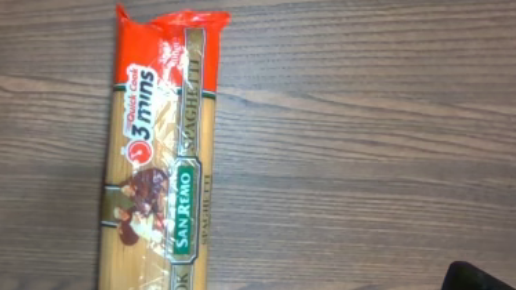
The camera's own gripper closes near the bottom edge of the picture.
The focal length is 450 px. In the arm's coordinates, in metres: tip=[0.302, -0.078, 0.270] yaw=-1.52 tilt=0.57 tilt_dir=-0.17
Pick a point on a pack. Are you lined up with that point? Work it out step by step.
Pack: at (162, 196)
Where the gripper would land: (155, 204)
Offset right in the picture: about 0.004 m
Offset up in the picture: about 0.006 m
Picture right, in the arm's axes = (cos(yaw), sin(yaw)) = (cos(-1.52), sin(-1.52)) = (0.051, -0.999)
Picture up, in the arm's axes = (-sin(yaw), cos(yaw)) = (0.999, 0.051)
Move = offset right * picture right + offset up * picture up = 0.004 * (0.051, -0.999) + 0.006 * (0.999, 0.051) = (0.006, -0.004) m
New position = tip + move = (0.302, -0.078) + (0.006, -0.004) = (0.308, -0.082) m
Length of the move = sqrt(0.006^2 + (-0.004)^2) = 0.007 m
Lined up (within 0.02 m)? 0.007 < 0.02, so yes
